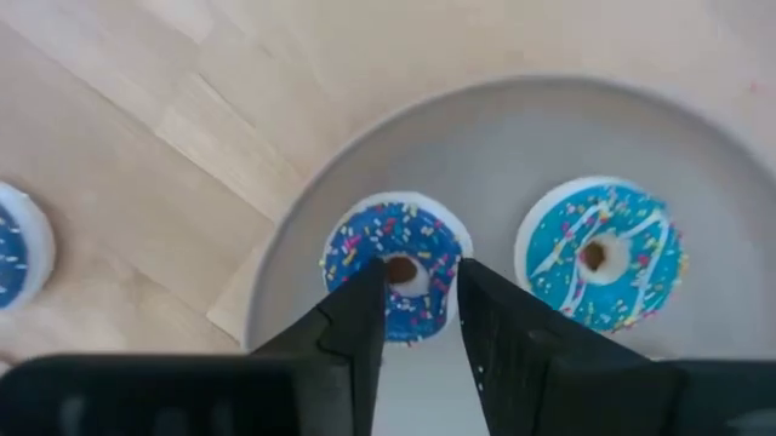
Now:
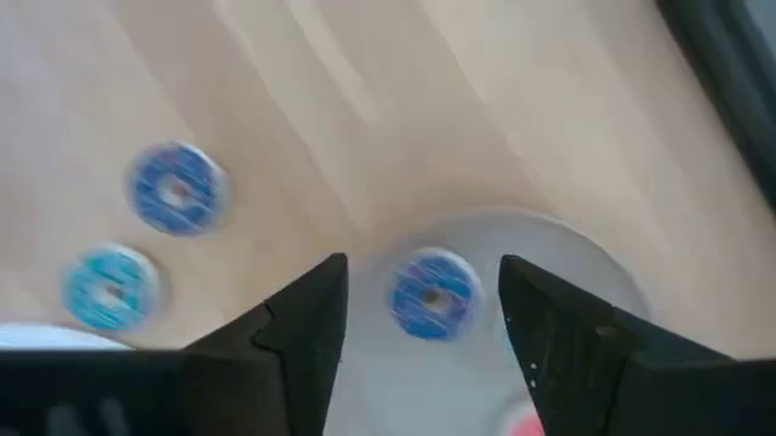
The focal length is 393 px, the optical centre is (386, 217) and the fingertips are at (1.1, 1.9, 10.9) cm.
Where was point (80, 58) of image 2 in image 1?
out of view
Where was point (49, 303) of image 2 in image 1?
out of view
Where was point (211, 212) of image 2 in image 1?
[27, 267]
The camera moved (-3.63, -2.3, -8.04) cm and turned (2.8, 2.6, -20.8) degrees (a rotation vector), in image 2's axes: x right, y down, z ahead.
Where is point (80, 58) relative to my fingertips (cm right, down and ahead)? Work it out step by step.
Same point in image 1: out of view, so can't triangulate
Estimated depth ~ 21.3 cm
Right of the camera ~ -16.8 cm
Down from the camera ~ -8.8 cm
Offset = (right, down, depth) - fingertips = (-16.8, -8.8, 21.3) - (1.1, 1.9, 10.9) = (-17.9, -10.7, 10.4) cm
Between the fingers? no
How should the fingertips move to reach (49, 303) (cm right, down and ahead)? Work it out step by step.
Same point in image 1: out of view, so can't triangulate
Estimated depth ~ 23.1 cm
Right of the camera ~ -20.1 cm
Down from the camera ~ 5.1 cm
Offset = (right, down, depth) - fingertips = (-20.1, 5.1, 23.1) - (1.1, 1.9, 10.9) = (-21.2, 3.2, 12.2) cm
Between the fingers? no
